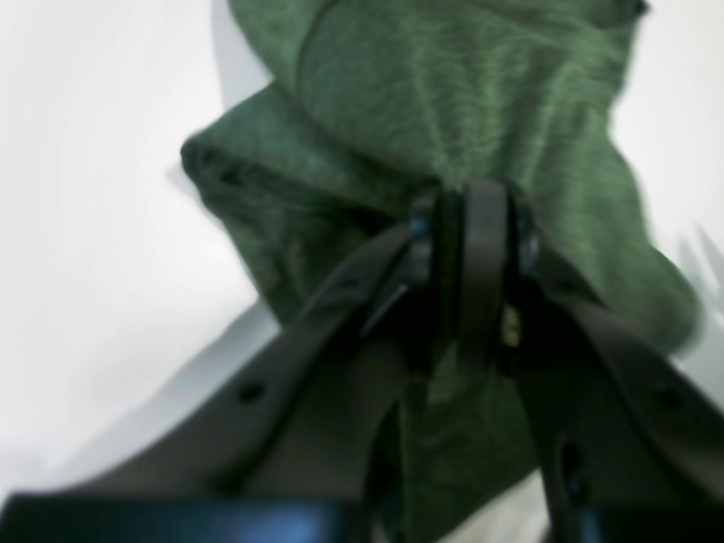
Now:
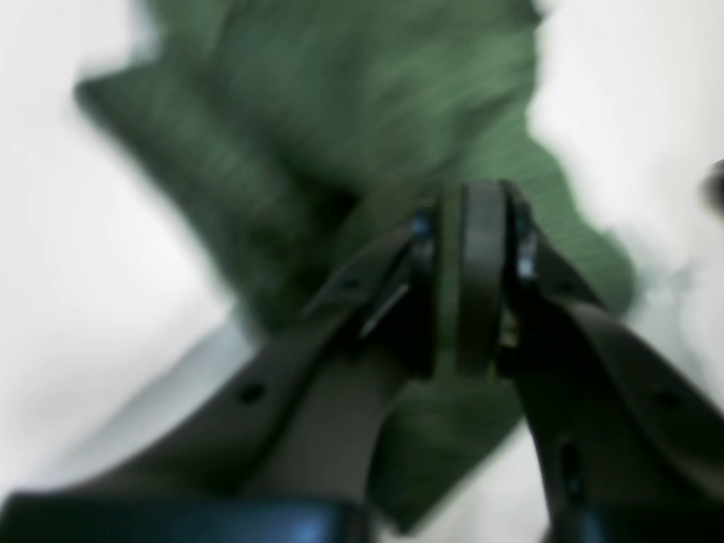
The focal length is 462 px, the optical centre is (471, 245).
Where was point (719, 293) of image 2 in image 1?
out of view
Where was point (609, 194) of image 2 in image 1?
[677, 210]
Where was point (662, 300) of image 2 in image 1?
out of view
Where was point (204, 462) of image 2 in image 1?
on the gripper
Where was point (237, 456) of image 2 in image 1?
on the gripper
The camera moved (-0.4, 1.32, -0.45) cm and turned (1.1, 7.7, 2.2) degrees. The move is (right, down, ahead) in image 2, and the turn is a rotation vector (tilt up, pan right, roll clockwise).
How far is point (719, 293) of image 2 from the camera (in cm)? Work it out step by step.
Same point in image 1: out of view, so can't triangulate
Depth by eye ≈ 39.0 cm
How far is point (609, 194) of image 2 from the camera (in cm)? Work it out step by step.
Same point in image 1: (677, 210)
Lens distortion: small
With the camera's turn undone = (677, 210) rotated by (-1.1, -7.7, -2.2) degrees = (605, 214)
Parallax in y = 214 − 194 = 20 px
Pixels from centre = 214 − 245 = -31 px
Depth = (focal length × move down − pixels from centre × move ahead) ÷ parallax = (462 × 1.32 − (-31) × (-0.45)) ÷ 20 = (609.84 − 13.95) ÷ 20 = 595.89 ÷ 20 = 29.8 cm
